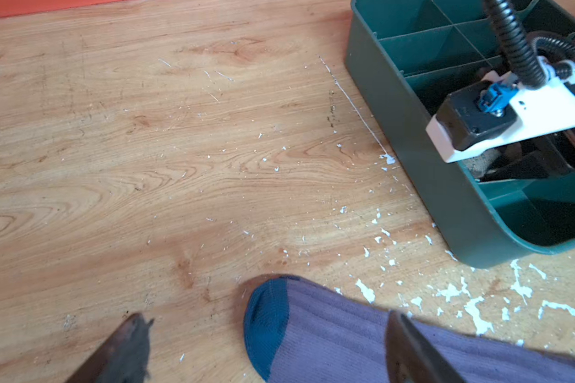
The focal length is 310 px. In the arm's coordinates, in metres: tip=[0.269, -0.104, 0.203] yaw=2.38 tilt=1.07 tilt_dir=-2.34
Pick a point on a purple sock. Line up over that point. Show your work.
Purple sock: pixel (312, 334)
Spot straight below the gripper: (259, 361)
Offset right in the picture ~ 0.043 m
Offset up in the picture ~ 0.017 m
Picture right, in the arm's axes = (cos(yaw), sin(yaw)) = (cos(2.38), sin(2.38)) = (-0.724, 0.690)
Picture up, in the arm's axes = (-sin(yaw), cos(yaw)) = (-0.690, -0.724)
Move = offset right * picture right + offset up * picture up = 0.043 * (-0.724, 0.690) + 0.017 * (-0.690, -0.724) = (-0.043, 0.017) m
Target = tip + move = (0.269, -0.104) + (-0.043, 0.017) = (0.226, -0.087) m
Distance to move = sqrt((-0.043)**2 + 0.017**2) = 0.046 m
Lined up to begin with (within 0.02 m)? 0.046 >= 0.02, so no
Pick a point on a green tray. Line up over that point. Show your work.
Green tray: pixel (422, 42)
Spot straight below the gripper: (259, 361)
Offset right in the picture ~ 0.201 m
Offset up in the picture ~ 0.304 m
Picture right, in the arm's axes = (cos(yaw), sin(yaw)) = (cos(2.38), sin(2.38)) = (-0.724, 0.690)
Picture up, in the arm's axes = (-sin(yaw), cos(yaw)) = (-0.690, -0.724)
Move = offset right * picture right + offset up * picture up = 0.201 * (-0.724, 0.690) + 0.304 * (-0.690, -0.724) = (-0.355, -0.081) m
Target = tip + move = (0.269, -0.104) + (-0.355, -0.081) = (-0.086, -0.185) m
Distance to move = sqrt((-0.355)**2 + (-0.081)**2) = 0.364 m
Lined up to begin with (within 0.02 m)? 0.364 >= 0.02, so no
